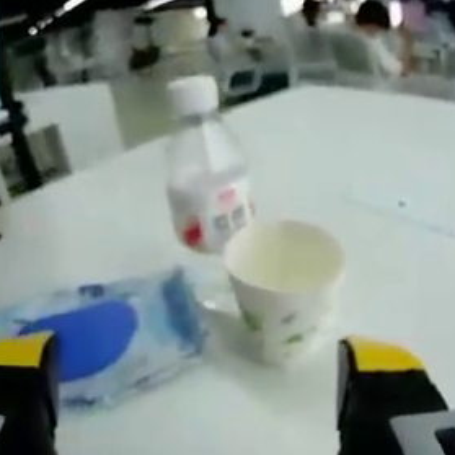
Which direction, right or left, gets the cup over to the bottle?
left

Compared with 1 inch, is the bottle wider?
yes

